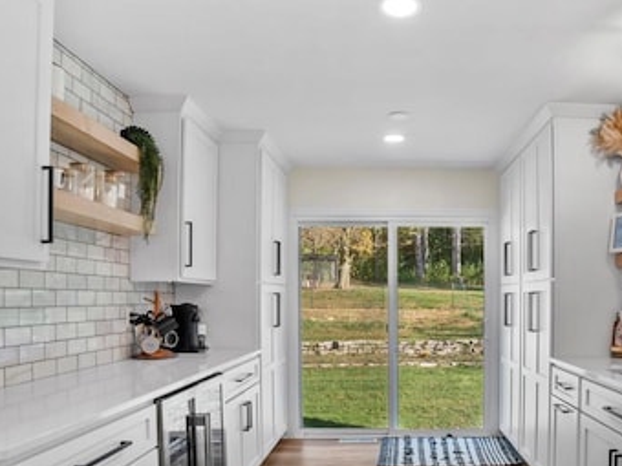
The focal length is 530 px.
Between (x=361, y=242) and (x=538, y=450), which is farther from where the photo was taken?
(x=361, y=242)

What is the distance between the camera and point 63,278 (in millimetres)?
2790

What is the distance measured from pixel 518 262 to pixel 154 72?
2714 millimetres

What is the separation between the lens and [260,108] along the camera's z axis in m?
3.59

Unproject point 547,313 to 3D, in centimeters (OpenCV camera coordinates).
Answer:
(148, 50, 310)

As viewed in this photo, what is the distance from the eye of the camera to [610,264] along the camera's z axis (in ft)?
9.88

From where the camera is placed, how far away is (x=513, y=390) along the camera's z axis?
396cm

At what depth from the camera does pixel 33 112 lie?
6.73ft

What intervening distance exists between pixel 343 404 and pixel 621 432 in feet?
9.84

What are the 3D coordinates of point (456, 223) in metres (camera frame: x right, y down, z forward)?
(1.34, -0.08, 4.75)

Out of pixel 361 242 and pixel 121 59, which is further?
pixel 361 242

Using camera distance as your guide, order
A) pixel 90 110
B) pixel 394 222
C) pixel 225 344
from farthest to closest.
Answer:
pixel 394 222 > pixel 225 344 > pixel 90 110

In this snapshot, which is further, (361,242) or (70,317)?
(361,242)

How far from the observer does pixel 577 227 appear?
120 inches

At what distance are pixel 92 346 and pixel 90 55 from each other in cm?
147

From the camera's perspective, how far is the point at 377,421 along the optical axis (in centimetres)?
467

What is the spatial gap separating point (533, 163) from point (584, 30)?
134 centimetres

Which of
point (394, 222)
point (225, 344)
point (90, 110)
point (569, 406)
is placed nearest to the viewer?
point (569, 406)

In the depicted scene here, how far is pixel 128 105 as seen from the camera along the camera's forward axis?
11.5ft

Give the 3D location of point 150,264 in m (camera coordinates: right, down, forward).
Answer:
(-0.92, 0.20, 3.39)

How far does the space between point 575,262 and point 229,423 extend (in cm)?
225

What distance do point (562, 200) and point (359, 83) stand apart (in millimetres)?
1392

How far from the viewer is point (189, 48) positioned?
2.82 metres
